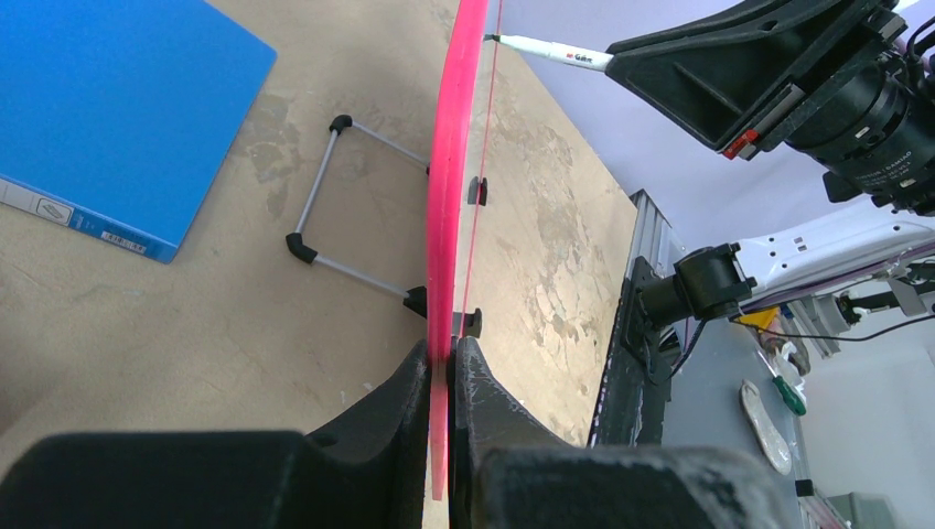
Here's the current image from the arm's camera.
[request] Lateral shift needed to align the end effector with the white marker at (x=582, y=57)?
[reply] 68 mm right
[request] At what distance from the camera does the white marker at (x=582, y=57) appear?
[reply] about 262 mm
